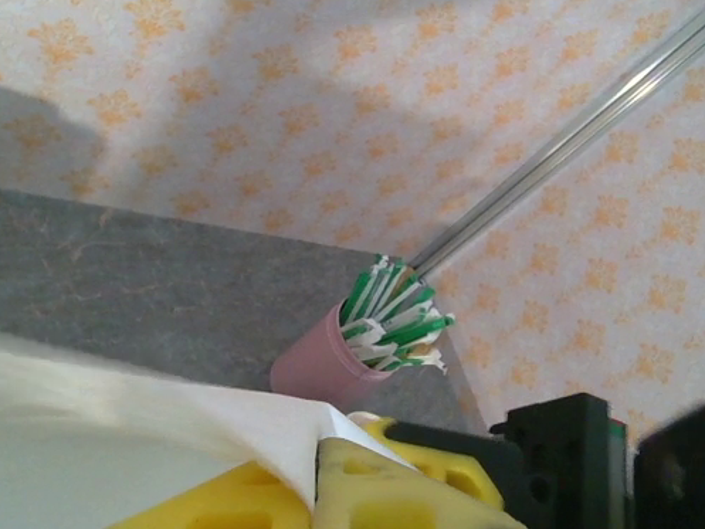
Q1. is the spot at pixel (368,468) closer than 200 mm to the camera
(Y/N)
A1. Y.

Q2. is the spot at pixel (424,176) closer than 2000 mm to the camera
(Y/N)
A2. Y.

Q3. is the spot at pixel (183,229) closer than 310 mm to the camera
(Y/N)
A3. N.

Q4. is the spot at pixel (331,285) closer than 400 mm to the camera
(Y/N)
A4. N.

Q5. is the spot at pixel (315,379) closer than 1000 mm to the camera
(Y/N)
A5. Y.

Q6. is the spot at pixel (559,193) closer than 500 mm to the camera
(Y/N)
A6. N.

